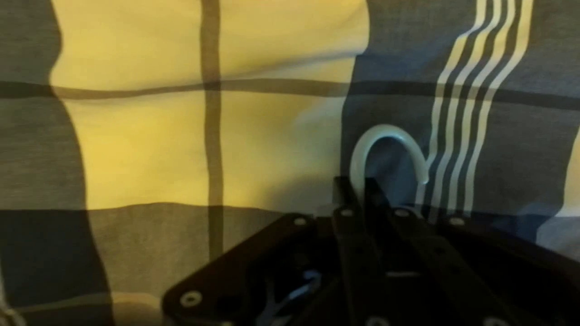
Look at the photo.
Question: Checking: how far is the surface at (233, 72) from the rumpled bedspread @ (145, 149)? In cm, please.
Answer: 7.2

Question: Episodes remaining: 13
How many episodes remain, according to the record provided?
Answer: There are 13 episodes remaining.

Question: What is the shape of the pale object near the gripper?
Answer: A curved hook

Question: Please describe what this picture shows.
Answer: A dark gripper is positioned over a yellow and grey checked fabric, with a pale, hook-shaped object at its jaws.

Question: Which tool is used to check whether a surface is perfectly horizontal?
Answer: A spirit level

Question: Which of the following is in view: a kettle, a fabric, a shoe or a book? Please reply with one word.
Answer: Fabric

